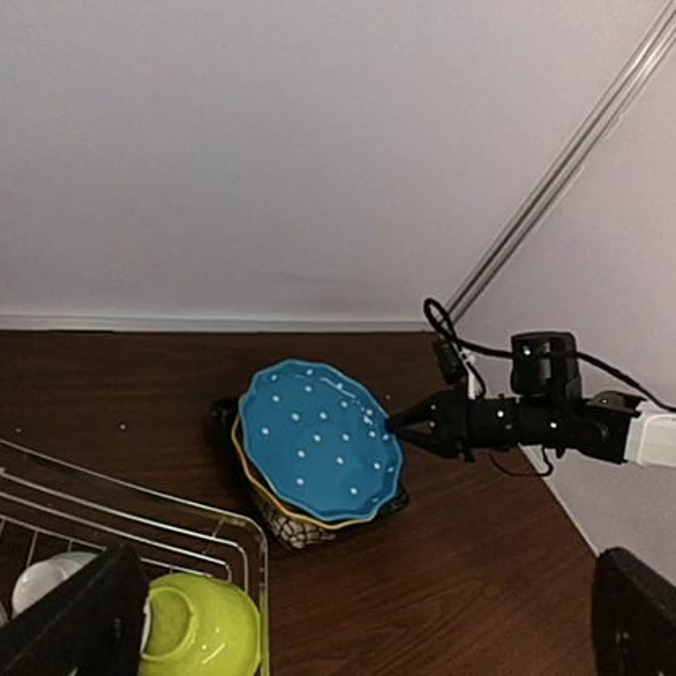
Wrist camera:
1. Given a maximum fingertip travel of 43 centimeters, is the lime-green bowl @ <203, 618> within reach of the gripper? Yes or no?
yes
2. If the camera-carrying gripper advances 20 centimeters, do the fingertips travel past the point even with the yellow plate @ <260, 485>? Yes or no?
no
3. The yellow plate @ <260, 485> left of the jaws? Yes or no?
yes
